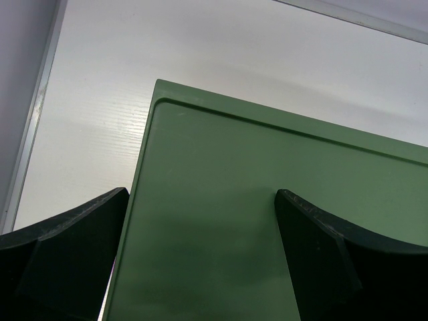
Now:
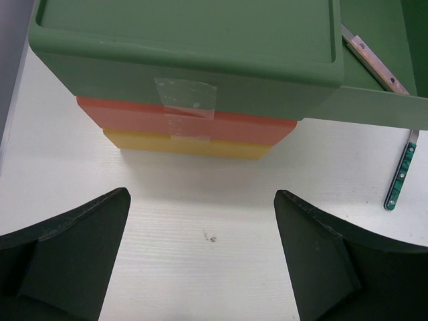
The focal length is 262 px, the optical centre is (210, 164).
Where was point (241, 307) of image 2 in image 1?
out of view
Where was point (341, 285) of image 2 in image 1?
on the gripper
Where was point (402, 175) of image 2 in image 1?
out of view
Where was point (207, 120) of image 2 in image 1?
out of view
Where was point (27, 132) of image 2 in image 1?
hidden
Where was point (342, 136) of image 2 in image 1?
hidden
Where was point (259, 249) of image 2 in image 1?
out of view
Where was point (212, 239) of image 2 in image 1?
out of view
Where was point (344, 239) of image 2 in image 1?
on the gripper
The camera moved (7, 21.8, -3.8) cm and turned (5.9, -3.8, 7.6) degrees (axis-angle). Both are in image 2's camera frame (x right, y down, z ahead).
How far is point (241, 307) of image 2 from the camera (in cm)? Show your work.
Match in image 1: out of view, so can't triangulate
Depth ≈ 32.9 cm
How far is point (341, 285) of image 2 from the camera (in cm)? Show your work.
Match in image 1: it moves with the camera, so can't triangulate
Depth ≈ 7.6 cm
